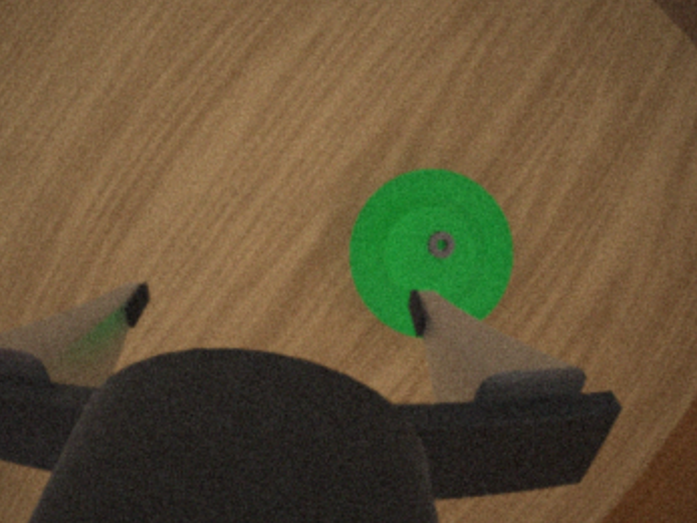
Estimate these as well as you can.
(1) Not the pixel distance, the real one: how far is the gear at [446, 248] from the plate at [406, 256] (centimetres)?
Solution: Approx. 3.7 centimeters.
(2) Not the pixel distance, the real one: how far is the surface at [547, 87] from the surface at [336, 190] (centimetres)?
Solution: Approx. 24.2 centimeters.
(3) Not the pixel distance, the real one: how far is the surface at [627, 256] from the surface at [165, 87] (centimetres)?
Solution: Approx. 50.0 centimeters.
